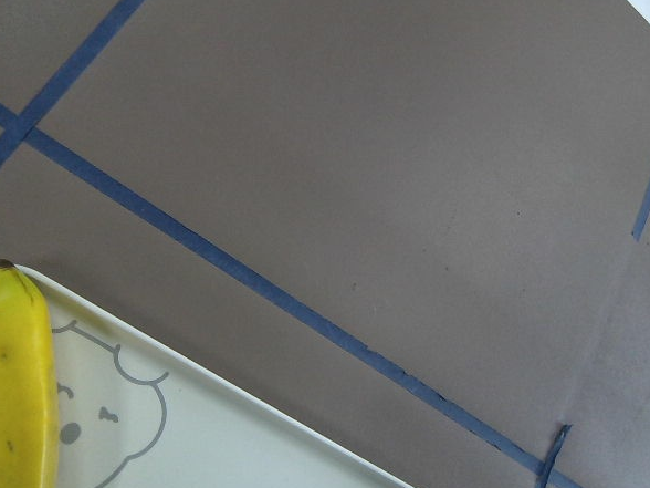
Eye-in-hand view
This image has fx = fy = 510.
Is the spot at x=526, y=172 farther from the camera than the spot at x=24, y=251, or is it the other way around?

That's the spot at x=526, y=172.

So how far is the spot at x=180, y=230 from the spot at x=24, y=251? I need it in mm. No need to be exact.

It's about 79 millimeters.

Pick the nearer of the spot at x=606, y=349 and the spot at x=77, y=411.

The spot at x=77, y=411, by the look of it.

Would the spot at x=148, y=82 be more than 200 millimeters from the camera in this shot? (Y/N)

Y.

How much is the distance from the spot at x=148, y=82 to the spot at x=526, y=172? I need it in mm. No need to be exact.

It's about 276 millimeters.

